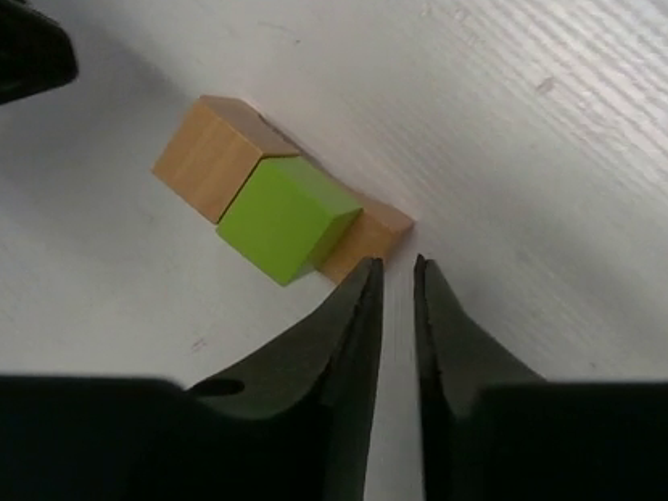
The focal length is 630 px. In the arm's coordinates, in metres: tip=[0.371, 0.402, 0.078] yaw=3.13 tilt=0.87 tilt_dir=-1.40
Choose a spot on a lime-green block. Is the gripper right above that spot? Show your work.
Lime-green block: at (290, 215)
Spot straight below the gripper: (444, 248)
Offset right in the image ≈ -0.031 m
Offset up in the image ≈ 0.013 m
Image right, in the arm's axes = (cos(yaw), sin(yaw)) = (cos(3.13), sin(3.13)) = (-1.000, 0.012)
Image up, in the arm's axes = (-sin(yaw), cos(yaw)) = (-0.012, -1.000)
Move = offset right × image right + offset up × image up = -0.031 × (-1.000, 0.012) + 0.013 × (-0.012, -1.000) = (0.031, -0.013) m
Goal = tip + move = (0.371, 0.402) + (0.031, -0.013) = (0.402, 0.389) m
Distance to move = √(0.031² + (-0.013)²) = 0.034 m
Lined up (within 0.02 m)? 0.034 ≥ 0.02, so no
